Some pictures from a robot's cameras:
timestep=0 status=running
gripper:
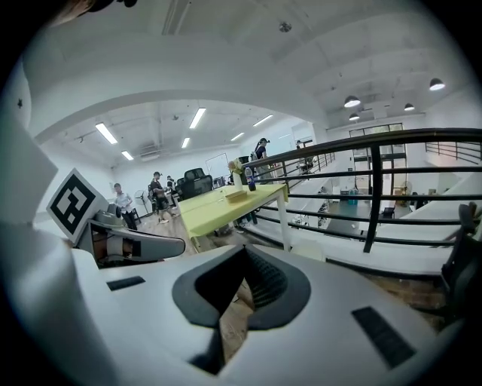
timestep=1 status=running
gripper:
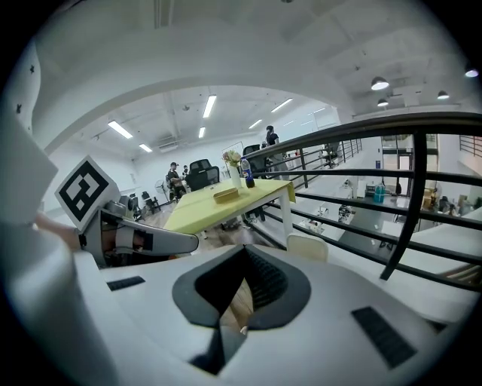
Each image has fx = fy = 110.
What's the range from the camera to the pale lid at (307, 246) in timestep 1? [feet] Close to 1.3 ft.
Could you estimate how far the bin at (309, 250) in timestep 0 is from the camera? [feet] I'd estimate 2.0 ft.
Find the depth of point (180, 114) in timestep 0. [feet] 11.3 ft.
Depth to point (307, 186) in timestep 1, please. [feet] Estimated at 7.2 ft.
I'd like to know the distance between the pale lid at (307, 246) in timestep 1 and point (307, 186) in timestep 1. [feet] It comes to 6.9 ft.
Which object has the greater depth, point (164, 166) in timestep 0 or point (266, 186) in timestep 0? Point (164, 166) in timestep 0 is more distant.
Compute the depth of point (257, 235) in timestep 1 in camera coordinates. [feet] Around 4.7 ft.
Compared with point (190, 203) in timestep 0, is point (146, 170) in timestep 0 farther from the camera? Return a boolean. true
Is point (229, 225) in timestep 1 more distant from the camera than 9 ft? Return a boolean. false
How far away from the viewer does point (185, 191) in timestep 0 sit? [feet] 5.2 ft from the camera.
